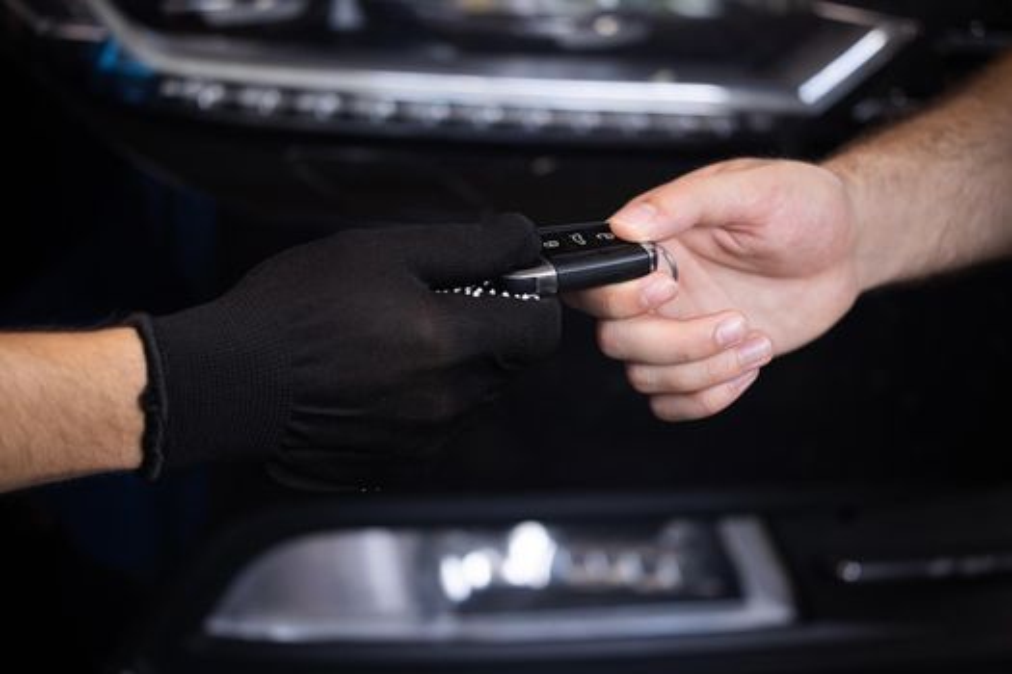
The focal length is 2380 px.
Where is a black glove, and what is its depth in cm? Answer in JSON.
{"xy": [342, 351], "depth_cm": 101.0}
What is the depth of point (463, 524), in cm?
138.3
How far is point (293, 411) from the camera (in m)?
1.02
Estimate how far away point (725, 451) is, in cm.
139.2
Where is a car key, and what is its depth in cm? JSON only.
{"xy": [585, 260], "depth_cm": 104.9}
